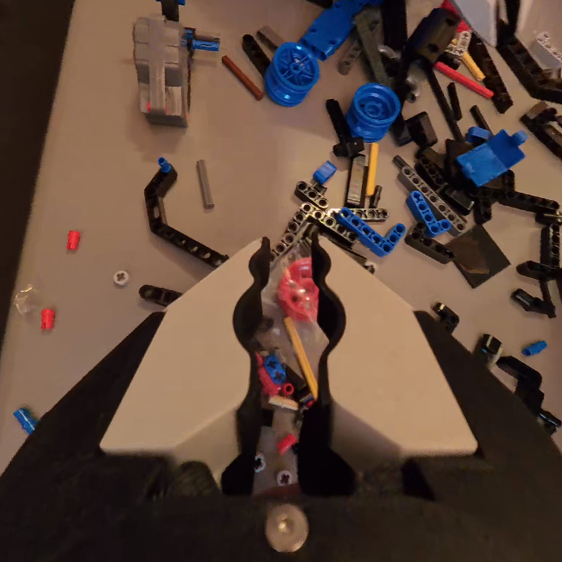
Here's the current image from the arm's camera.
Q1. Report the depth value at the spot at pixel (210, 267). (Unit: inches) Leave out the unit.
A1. 8.1

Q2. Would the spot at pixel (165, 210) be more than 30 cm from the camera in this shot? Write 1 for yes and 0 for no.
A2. 0

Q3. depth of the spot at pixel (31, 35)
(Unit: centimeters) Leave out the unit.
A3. 21.4

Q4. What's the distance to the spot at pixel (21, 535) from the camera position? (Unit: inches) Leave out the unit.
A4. 2.1

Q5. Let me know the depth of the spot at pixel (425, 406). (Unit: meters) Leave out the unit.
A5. 0.070

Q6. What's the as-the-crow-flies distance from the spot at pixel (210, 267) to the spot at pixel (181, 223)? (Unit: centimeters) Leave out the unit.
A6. 3.1

